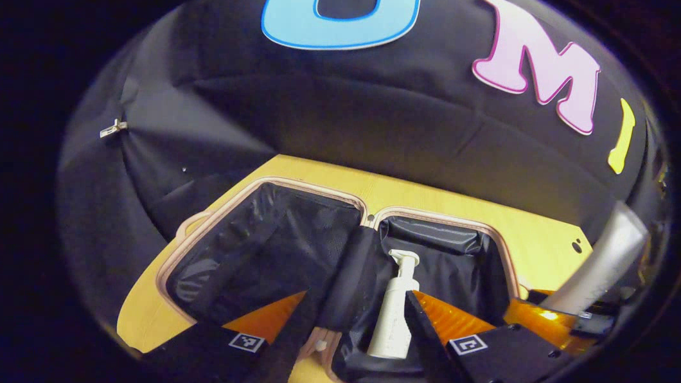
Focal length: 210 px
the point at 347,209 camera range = 13 in
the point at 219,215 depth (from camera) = 12 in
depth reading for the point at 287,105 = 16 in
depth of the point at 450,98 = 11 in
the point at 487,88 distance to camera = 10 in
